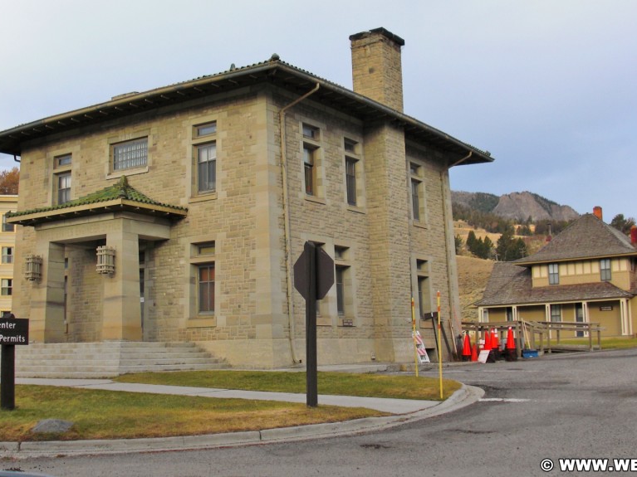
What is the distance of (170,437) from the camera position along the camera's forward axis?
398 inches

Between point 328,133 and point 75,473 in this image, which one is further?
point 328,133

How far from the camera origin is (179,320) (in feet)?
78.9

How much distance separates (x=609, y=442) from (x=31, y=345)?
734 inches

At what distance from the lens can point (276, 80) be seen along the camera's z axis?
23.7 meters

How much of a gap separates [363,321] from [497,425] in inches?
617

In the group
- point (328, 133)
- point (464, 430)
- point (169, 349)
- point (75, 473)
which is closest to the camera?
point (75, 473)

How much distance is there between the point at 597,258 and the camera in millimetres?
54416

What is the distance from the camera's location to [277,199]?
76.9ft

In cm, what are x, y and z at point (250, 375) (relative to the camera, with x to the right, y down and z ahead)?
(-168, 339, 1888)

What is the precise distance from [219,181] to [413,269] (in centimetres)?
885

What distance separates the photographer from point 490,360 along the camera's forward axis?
28.2m

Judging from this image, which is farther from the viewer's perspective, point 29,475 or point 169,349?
point 169,349

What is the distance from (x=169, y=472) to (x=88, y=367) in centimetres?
1272

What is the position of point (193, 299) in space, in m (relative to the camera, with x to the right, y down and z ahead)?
(-3.94, 1.92, 24.07)

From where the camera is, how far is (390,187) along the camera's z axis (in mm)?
27542

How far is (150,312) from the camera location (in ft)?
81.4

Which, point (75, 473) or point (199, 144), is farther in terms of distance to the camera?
point (199, 144)

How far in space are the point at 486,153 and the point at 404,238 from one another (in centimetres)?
781

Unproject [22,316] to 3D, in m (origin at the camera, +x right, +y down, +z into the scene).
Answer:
(-10.60, 2.80, 27.07)

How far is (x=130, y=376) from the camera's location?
19.2m

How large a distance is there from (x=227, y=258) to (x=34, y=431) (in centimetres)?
1350

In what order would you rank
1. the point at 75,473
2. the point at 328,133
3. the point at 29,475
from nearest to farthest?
the point at 29,475 < the point at 75,473 < the point at 328,133
